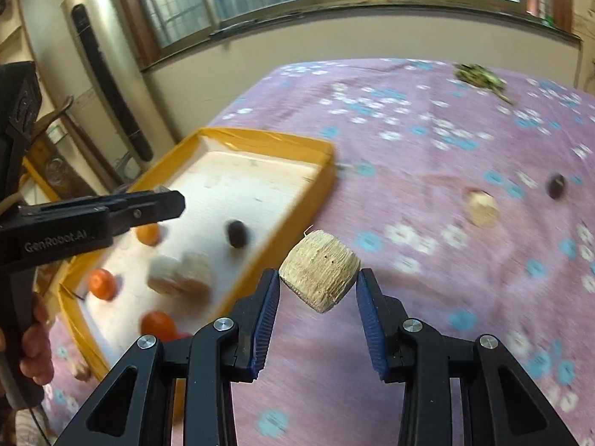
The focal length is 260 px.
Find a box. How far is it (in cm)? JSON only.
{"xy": [313, 187], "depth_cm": 23.5}
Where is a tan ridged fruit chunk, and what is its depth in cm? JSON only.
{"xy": [320, 271], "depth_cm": 11.2}
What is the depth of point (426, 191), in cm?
24.4
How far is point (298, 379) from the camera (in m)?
0.153
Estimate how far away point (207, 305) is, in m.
0.204
